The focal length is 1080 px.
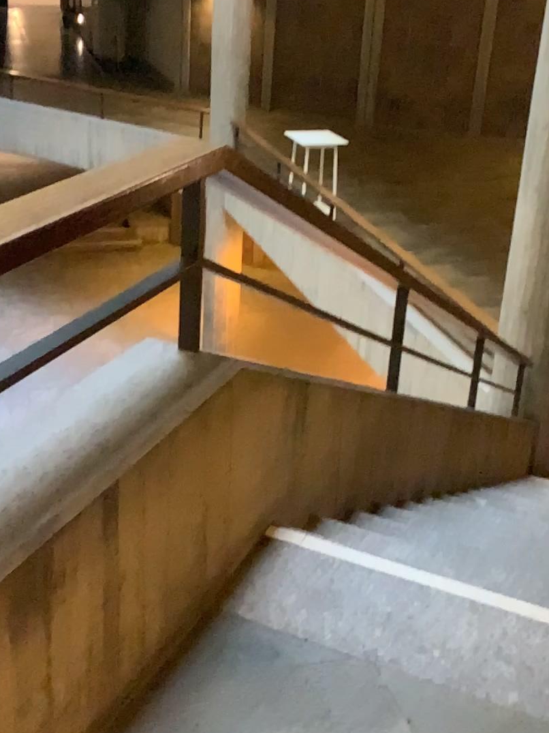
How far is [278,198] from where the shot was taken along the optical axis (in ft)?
8.55

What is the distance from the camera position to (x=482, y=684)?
2.15 meters

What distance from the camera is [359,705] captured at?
2082 millimetres

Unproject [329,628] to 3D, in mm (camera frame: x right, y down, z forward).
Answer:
(113, 538, 2275)

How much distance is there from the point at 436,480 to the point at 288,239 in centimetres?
134

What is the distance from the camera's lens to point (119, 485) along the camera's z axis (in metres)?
1.83

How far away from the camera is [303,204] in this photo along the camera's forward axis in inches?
103

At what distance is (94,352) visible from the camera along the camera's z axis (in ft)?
7.39

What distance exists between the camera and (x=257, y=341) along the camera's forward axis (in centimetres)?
266

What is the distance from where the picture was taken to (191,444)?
6.88 feet

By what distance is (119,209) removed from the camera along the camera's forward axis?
5.89 ft

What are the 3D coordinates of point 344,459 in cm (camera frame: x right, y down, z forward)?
(20, 27, 317)

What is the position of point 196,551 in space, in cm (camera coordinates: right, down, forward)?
(-16, 38, 224)
